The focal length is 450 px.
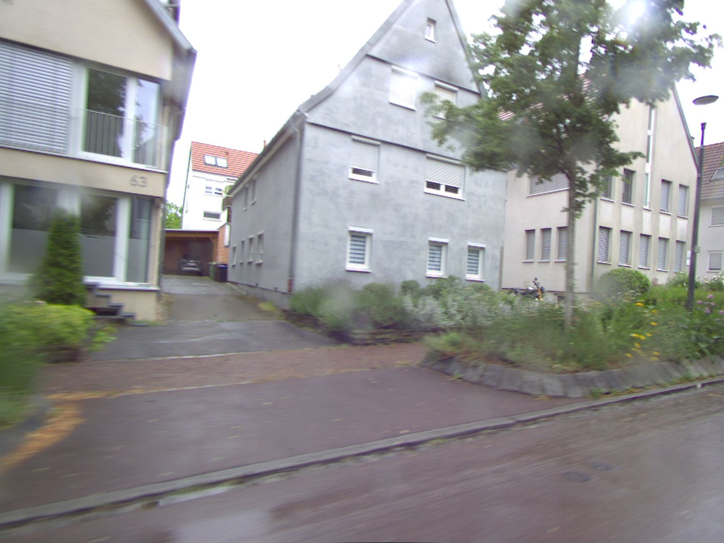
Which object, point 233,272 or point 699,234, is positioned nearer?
point 233,272

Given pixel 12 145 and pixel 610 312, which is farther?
pixel 12 145

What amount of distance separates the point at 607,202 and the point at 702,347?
547 inches

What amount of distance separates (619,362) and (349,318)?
5.05 metres

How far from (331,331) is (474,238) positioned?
7916mm

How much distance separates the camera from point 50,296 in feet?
30.4

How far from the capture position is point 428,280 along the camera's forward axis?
12.8 meters

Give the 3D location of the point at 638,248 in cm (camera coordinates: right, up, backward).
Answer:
(1336, 109, -2075)

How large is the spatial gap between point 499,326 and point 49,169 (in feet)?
32.6

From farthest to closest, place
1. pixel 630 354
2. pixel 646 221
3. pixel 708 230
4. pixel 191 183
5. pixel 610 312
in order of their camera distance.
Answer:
pixel 191 183 > pixel 708 230 > pixel 646 221 > pixel 610 312 > pixel 630 354

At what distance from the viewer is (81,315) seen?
334 inches

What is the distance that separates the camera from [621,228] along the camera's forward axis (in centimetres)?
2020

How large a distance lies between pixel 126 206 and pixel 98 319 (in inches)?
119

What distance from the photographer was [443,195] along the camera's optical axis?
48.9ft

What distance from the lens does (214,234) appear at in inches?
1346

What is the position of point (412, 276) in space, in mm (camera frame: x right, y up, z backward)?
(1648, -163, -14409)

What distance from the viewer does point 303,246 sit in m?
12.8

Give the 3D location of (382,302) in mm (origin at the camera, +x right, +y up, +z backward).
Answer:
(442, -622, -9435)

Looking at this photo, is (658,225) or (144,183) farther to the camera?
(658,225)

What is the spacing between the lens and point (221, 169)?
139ft

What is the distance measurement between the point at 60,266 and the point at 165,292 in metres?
6.13

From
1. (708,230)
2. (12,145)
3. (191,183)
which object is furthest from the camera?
(191,183)

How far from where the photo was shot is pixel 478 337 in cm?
717
